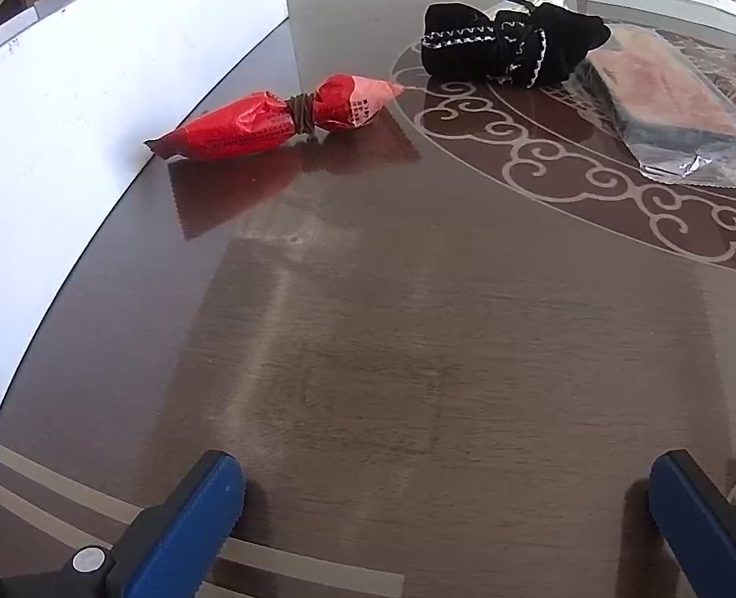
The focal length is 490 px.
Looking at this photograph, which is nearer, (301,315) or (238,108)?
(301,315)

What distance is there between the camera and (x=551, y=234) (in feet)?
0.562

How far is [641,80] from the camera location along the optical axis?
0.234 m

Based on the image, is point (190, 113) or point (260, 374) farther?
point (190, 113)

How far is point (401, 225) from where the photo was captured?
7.23 inches

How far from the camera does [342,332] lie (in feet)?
0.503

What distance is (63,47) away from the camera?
0.159m

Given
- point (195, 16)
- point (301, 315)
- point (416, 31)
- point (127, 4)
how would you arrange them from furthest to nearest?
point (416, 31) > point (195, 16) > point (127, 4) > point (301, 315)

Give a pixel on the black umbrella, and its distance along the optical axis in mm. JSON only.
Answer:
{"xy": [510, 45], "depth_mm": 235}

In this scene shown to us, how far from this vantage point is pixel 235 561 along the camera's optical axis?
10.9 centimetres

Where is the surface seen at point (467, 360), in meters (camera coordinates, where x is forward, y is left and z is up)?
(0.140, -0.029, -0.018)

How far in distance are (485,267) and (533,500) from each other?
0.082 metres

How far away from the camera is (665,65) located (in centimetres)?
25.1

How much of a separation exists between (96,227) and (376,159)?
0.455 ft

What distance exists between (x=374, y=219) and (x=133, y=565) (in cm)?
14.8

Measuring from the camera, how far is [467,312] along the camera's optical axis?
0.498 ft

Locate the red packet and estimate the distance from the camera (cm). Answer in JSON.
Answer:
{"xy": [282, 119], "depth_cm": 21.9}

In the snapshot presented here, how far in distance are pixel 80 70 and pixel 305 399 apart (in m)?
0.178

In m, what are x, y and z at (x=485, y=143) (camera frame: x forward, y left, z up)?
(0.217, -0.054, 0.074)
